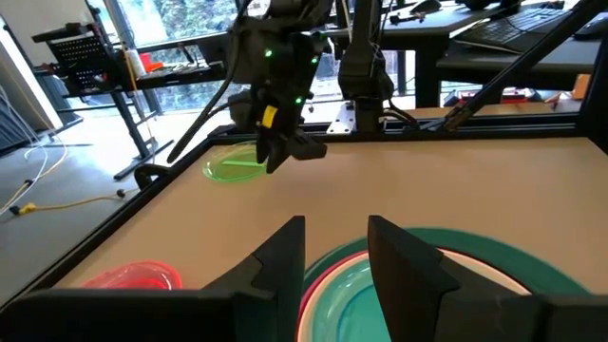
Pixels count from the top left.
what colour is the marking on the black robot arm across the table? yellow
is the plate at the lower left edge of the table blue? no, it's red
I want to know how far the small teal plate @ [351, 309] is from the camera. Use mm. 261
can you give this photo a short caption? robot gripper over a stack of colourful plates
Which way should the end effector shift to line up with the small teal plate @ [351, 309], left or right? right
